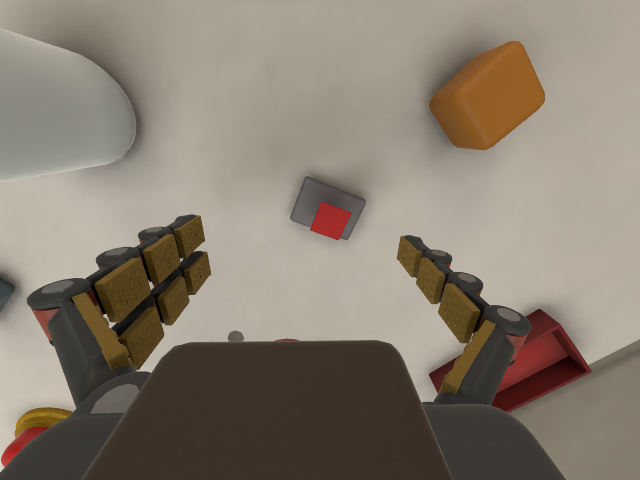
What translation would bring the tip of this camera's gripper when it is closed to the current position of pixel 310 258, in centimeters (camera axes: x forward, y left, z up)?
(8.2, -0.1, -1.5)

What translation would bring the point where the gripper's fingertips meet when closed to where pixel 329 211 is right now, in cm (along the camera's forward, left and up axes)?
(2.1, -1.8, 2.7)

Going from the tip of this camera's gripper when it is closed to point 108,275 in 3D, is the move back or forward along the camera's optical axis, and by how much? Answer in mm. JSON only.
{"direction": "back", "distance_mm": 79}

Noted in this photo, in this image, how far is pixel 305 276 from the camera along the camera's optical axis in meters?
0.259

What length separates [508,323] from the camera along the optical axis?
0.292 ft

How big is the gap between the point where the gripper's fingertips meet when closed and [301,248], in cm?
7.7

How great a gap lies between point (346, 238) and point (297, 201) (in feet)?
0.191

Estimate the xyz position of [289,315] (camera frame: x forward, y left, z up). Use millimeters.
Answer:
(280, 35, -87)

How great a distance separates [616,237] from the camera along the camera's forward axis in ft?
0.836

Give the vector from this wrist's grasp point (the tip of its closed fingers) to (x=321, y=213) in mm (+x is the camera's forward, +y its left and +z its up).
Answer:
(22, -12, 25)

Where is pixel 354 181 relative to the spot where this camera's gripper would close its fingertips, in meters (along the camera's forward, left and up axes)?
(0.051, -0.042, 0.057)

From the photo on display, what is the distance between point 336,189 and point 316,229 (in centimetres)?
4.3

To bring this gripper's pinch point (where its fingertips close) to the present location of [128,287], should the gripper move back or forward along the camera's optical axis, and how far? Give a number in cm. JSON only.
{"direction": "back", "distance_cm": 7.3}

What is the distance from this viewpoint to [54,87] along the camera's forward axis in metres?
0.128

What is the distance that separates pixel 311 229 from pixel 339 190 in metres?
0.046

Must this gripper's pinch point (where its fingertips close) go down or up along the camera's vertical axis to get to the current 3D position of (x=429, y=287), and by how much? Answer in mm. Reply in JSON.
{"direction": "down", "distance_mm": 21}

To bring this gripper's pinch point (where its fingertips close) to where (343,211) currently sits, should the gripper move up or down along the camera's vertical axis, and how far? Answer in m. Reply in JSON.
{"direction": "up", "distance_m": 0.027}

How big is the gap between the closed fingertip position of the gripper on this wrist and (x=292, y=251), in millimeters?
80

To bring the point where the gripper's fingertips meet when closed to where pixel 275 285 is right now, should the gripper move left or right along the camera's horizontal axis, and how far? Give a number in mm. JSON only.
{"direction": "left", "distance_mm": 37}

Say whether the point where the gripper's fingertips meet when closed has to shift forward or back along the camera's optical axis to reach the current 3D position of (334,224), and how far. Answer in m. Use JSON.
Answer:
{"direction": "forward", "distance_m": 0.026}
